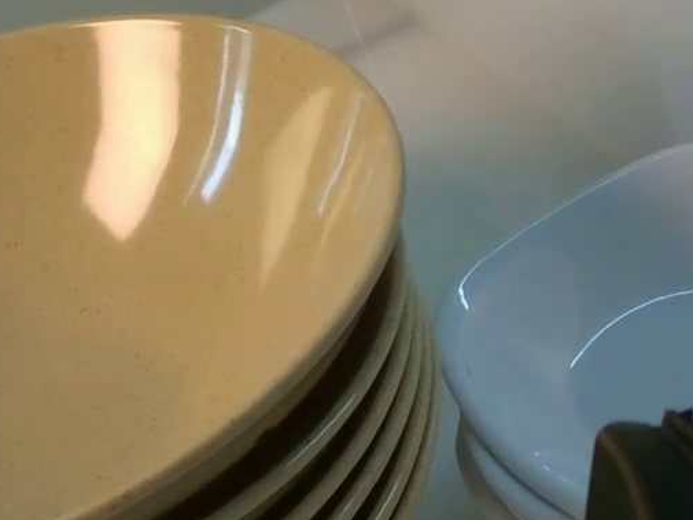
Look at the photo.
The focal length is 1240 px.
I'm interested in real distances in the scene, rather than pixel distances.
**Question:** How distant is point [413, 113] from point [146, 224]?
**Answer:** Around 21.7 centimeters.

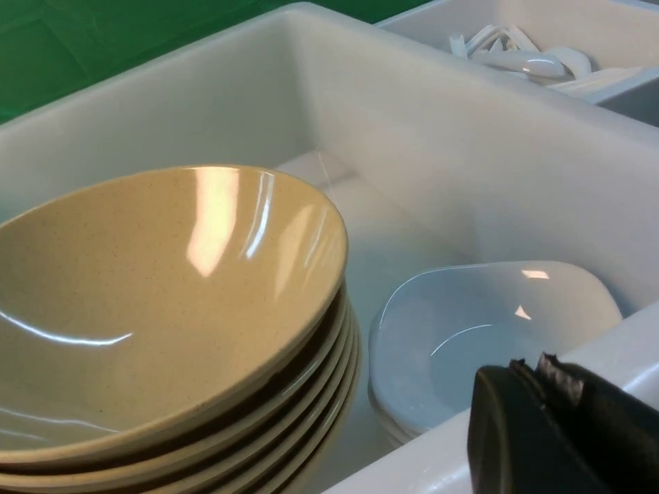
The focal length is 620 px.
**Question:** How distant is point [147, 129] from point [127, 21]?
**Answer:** Around 11.2 centimeters.

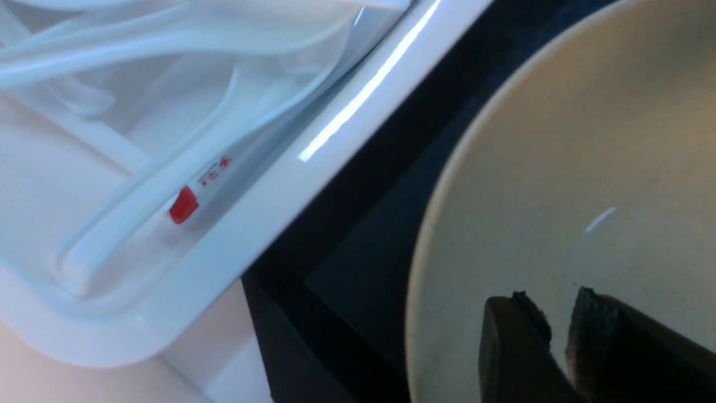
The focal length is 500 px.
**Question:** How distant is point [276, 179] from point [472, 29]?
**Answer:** Around 14.3 centimeters.

